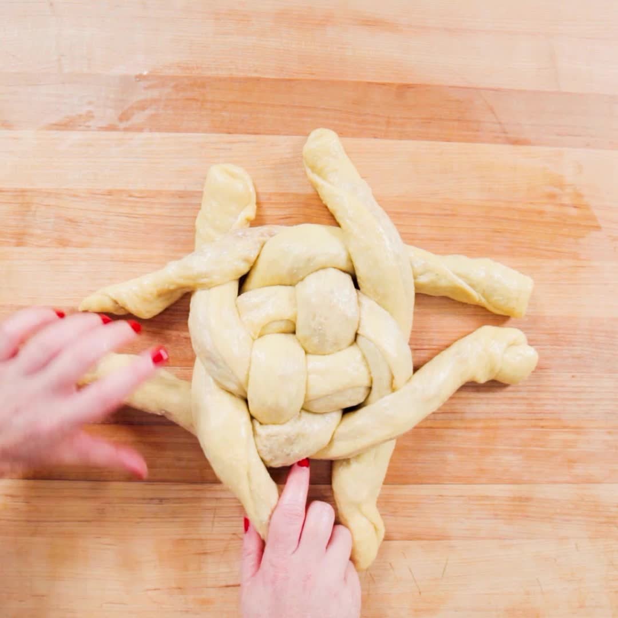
<question>From this vantage point, how far off is the braided dough at [315, 339]?</question>
<answer>From where the picture was taken, the braided dough at [315, 339] is about 58.1 centimeters away.</answer>
<question>I'm wondering whether the braided dough at [315, 339] is less wide than 10 centimeters. Yes or no?</question>
<answer>No</answer>
